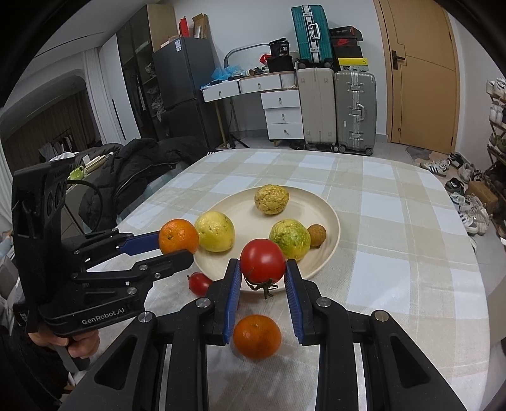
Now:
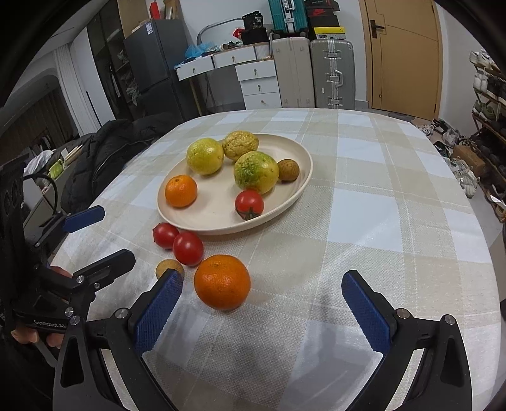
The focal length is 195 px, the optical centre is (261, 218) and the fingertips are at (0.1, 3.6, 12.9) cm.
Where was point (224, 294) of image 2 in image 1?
[260, 348]
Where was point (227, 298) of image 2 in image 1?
[262, 351]
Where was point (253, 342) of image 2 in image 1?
[278, 384]
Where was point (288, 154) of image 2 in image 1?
[316, 212]
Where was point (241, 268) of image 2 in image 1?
[275, 328]
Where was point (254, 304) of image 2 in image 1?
[281, 355]
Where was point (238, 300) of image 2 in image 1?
[269, 352]
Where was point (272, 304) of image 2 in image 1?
[296, 355]
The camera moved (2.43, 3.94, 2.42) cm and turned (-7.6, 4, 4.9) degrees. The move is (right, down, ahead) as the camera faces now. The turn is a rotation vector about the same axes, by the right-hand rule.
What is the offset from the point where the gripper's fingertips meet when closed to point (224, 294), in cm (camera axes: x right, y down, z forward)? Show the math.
Match in image 1: (260, 348)
Lens distortion: too large to triangulate
Depth by eye: about 13.0 cm
Right of the camera: about -2.7 cm
Down from the camera: about 5.4 cm
From the fingertips = (right, down, depth) - fingertips = (-2.7, 5.4, 13.0) - (0.1, 3.6, 12.9) = (-2.8, 1.8, 0.1) cm
Between the fingers? maybe
